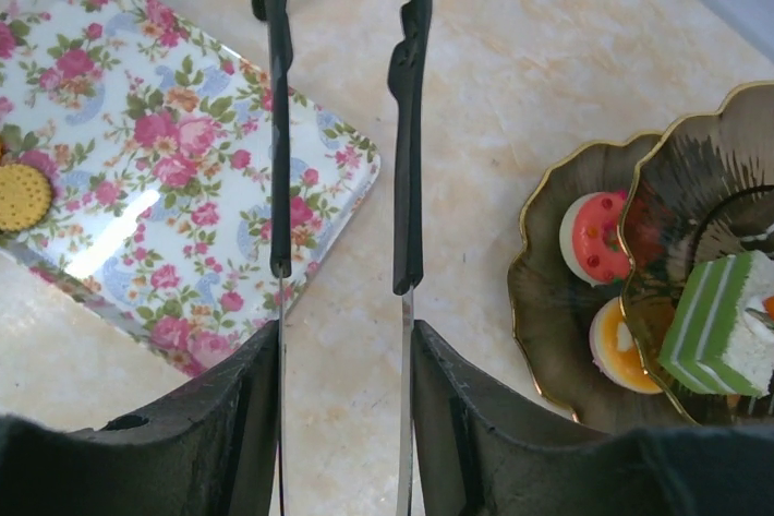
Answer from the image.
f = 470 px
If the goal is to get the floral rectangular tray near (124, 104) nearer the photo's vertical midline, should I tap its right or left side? left
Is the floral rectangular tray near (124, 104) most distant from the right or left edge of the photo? right
